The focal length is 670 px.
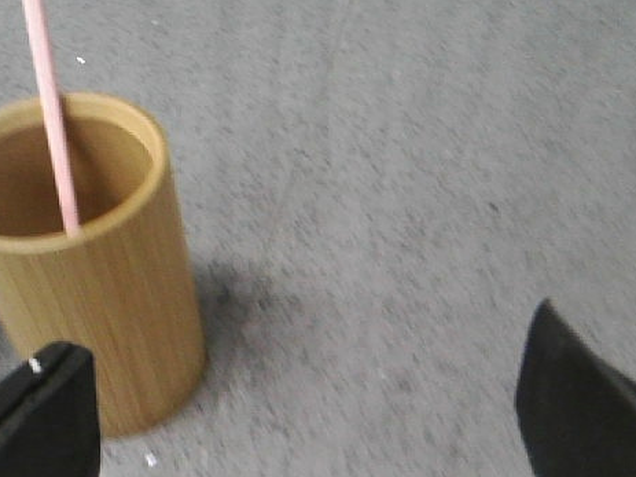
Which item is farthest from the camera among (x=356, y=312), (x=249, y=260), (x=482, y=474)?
(x=249, y=260)

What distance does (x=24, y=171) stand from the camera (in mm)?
274

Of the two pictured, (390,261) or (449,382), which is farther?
(390,261)

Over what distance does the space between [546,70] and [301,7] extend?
0.678ft

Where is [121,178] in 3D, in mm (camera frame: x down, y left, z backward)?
(-26, 84, -286)

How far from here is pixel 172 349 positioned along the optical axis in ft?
0.938

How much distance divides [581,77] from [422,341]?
26.8cm

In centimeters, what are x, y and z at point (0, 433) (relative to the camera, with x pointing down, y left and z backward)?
(2.4, 3.9, -8.4)

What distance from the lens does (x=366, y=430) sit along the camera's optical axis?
0.312m

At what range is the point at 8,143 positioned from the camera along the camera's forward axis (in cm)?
26.4

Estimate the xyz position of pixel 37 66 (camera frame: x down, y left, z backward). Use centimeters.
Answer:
(-6.6, 10.7, -25.2)

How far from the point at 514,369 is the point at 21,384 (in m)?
0.278

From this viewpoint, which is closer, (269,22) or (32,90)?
(32,90)

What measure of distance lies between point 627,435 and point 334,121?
394 mm

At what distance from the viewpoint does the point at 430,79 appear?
0.497m

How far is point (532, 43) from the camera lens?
530 millimetres

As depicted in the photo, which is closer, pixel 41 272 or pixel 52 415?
pixel 52 415

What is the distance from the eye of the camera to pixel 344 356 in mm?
338

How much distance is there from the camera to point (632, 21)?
0.550 meters

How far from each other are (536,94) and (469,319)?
0.210 m

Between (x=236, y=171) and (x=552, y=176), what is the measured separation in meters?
0.197

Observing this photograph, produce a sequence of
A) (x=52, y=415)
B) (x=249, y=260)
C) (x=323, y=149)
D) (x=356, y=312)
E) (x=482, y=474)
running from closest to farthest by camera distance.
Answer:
(x=52, y=415) → (x=482, y=474) → (x=356, y=312) → (x=249, y=260) → (x=323, y=149)

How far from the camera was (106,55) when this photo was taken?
51.8 centimetres
